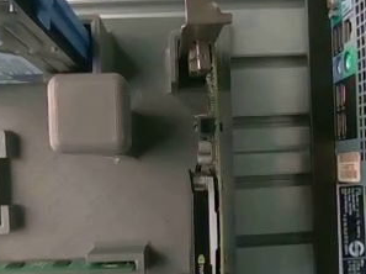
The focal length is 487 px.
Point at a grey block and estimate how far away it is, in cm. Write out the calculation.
Position in the image: (88, 111)
Edge pixels: (48, 114), (131, 114)
Span in the image = 131 - 48 = 83 px
Actual span: about 3.0 cm
Distance = focal length * actual span / span in the image = 487 * 3.0 / 83 = 17.6 cm
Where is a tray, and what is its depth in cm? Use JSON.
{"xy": [140, 201], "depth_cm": 32.0}
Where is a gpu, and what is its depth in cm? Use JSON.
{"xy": [208, 249], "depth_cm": 24.6}
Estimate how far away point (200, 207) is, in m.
0.244
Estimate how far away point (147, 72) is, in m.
0.318
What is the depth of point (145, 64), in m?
0.318
